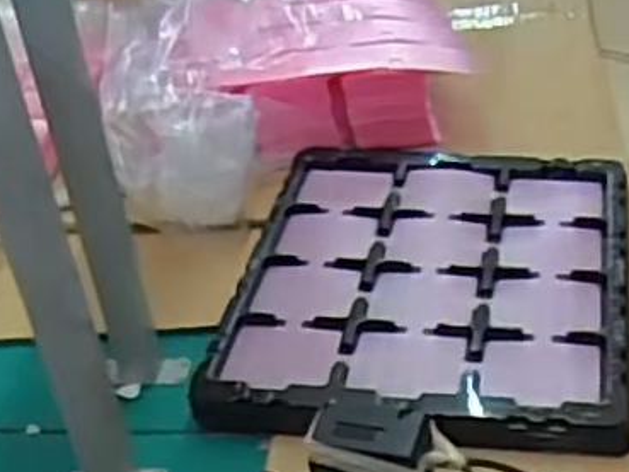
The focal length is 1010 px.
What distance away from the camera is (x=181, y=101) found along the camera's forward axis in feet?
3.021

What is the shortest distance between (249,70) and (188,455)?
1.410 feet

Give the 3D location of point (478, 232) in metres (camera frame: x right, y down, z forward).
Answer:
(0.150, -0.003, 0.919)

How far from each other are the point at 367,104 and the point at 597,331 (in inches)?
15.21

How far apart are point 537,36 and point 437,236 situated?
0.478m

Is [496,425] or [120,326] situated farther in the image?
[120,326]

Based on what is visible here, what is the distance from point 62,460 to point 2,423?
7.6cm

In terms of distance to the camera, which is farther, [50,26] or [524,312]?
[524,312]

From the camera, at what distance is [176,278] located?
0.874 meters

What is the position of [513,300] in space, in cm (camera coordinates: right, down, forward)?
(16.6, 5.4, 83.4)

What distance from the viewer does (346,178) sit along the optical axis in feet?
3.299

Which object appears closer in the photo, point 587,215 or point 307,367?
point 307,367

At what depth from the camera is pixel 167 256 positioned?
86.6cm

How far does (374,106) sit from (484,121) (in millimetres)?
131

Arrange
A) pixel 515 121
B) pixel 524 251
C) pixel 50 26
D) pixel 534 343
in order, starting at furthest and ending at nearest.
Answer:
1. pixel 515 121
2. pixel 524 251
3. pixel 534 343
4. pixel 50 26

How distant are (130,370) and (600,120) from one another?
568 mm

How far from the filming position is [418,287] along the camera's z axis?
2.830 feet

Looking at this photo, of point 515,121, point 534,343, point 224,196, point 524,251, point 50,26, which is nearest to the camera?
point 50,26

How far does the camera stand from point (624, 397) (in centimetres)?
71.8

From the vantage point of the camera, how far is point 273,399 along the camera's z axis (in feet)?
2.557

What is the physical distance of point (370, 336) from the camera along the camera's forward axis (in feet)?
2.682

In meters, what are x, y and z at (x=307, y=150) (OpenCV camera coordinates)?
(-0.006, -0.088, 1.035)

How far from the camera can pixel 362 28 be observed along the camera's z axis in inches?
44.56
